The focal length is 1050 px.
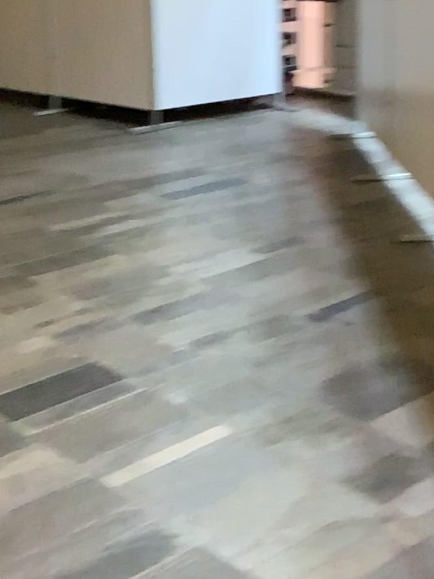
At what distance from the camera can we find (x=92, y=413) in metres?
3.33

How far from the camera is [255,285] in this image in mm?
4406

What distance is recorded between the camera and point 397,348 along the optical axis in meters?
3.77

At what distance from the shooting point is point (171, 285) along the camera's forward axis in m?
4.42

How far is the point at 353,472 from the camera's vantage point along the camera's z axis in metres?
2.96

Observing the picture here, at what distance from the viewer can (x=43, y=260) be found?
4.71 m

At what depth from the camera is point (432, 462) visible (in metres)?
3.00
